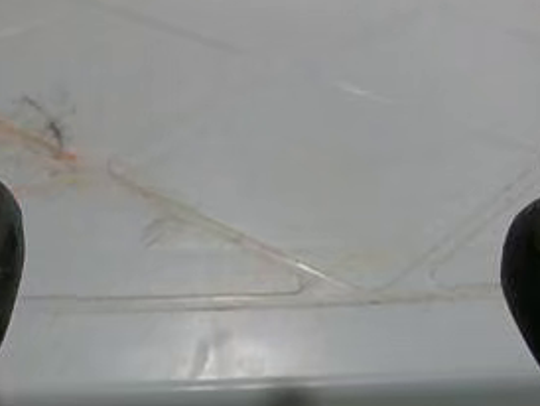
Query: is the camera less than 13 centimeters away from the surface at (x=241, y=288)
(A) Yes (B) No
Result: B
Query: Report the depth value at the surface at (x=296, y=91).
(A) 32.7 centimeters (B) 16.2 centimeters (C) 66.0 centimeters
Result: A
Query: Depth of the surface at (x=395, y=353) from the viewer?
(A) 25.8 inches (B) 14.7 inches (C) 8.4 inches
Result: C
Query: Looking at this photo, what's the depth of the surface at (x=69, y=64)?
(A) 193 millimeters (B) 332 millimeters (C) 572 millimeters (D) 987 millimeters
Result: B
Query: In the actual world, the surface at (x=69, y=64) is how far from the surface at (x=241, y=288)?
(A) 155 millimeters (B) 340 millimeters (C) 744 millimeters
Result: A
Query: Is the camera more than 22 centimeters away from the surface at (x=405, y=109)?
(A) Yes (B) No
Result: A
